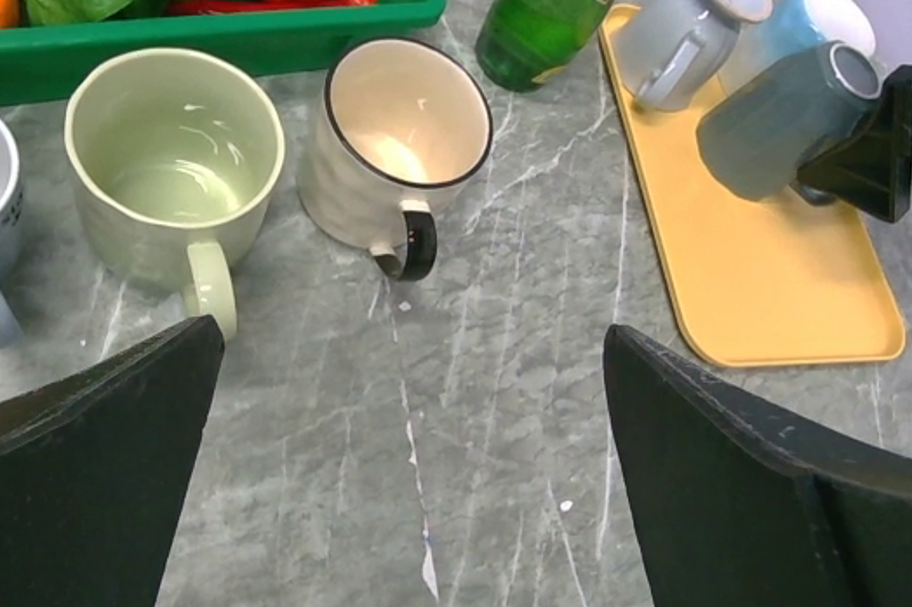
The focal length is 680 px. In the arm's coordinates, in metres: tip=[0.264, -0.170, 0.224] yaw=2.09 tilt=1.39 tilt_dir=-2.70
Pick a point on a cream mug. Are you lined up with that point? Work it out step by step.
Cream mug: pixel (401, 131)
Where the gripper would land if it went straight down: (248, 484)
Error right in the picture: about 0.057 m
Error up in the picture: about 0.205 m
Picture right, in the arm's axes = (cos(yaw), sin(yaw)) = (cos(2.09), sin(2.09)) = (-0.496, 0.868)
Picture up, in the arm's axes = (-sin(yaw), cos(yaw)) = (-0.868, -0.496)
Move = error right * picture right + error up * picture up = 0.057 * (-0.496, 0.868) + 0.205 * (-0.868, -0.496) = (-0.206, -0.052) m
Target = tip + move = (0.264, -0.170) + (-0.206, -0.052) = (0.058, -0.222) m
Distance to move = sqrt((-0.206)^2 + (-0.052)^2) = 0.212 m
Lined up (within 0.02 m)? 0.212 >= 0.02, so no
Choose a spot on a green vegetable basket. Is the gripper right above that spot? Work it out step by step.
Green vegetable basket: pixel (11, 65)
Where the gripper would land if it went straight down: (248, 484)
Error right in the picture: about -0.142 m
Error up in the picture: about 0.171 m
Picture right, in the arm's axes = (cos(yaw), sin(yaw)) = (cos(2.09), sin(2.09)) = (-0.496, 0.868)
Picture up, in the arm's axes = (-sin(yaw), cos(yaw)) = (-0.868, -0.496)
Move = error right * picture right + error up * picture up = -0.142 * (-0.496, 0.868) + 0.171 * (-0.868, -0.496) = (-0.078, -0.208) m
Target = tip + move = (0.264, -0.170) + (-0.078, -0.208) = (0.186, -0.378) m
Distance to move = sqrt((-0.078)^2 + (-0.208)^2) = 0.222 m
Lined up (within 0.02 m)? 0.222 >= 0.02, so no
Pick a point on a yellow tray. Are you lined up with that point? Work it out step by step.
Yellow tray: pixel (777, 282)
Where the gripper would land if it went straight down: (248, 484)
Error right in the picture: about 0.366 m
Error up in the picture: about 0.170 m
Picture right, in the arm's axes = (cos(yaw), sin(yaw)) = (cos(2.09), sin(2.09)) = (-0.496, 0.868)
Picture up, in the arm's axes = (-sin(yaw), cos(yaw)) = (-0.868, -0.496)
Move = error right * picture right + error up * picture up = 0.366 * (-0.496, 0.868) + 0.170 * (-0.868, -0.496) = (-0.329, 0.233) m
Target = tip + move = (0.264, -0.170) + (-0.329, 0.233) = (-0.065, 0.063) m
Distance to move = sqrt((-0.329)^2 + 0.233^2) = 0.403 m
Lined up (within 0.02 m)? 0.403 >= 0.02, so no
